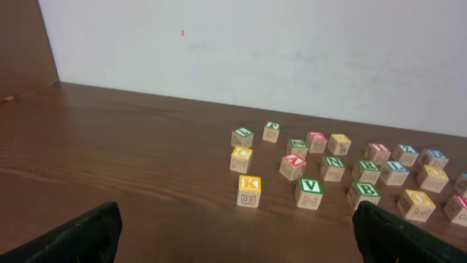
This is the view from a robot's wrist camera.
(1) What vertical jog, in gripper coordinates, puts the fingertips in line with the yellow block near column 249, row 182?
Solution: Shift 13.3 centimetres down.
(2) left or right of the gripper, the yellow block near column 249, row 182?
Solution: My answer: right.
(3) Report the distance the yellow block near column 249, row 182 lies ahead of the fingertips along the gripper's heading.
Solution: About 19.1 centimetres along the axis.
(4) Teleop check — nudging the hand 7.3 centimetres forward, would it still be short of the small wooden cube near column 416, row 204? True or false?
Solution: True.
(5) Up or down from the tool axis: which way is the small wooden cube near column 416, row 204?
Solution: It's down in the gripper's frame.
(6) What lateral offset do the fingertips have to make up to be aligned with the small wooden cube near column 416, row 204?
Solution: 24.9 centimetres to the right or so.
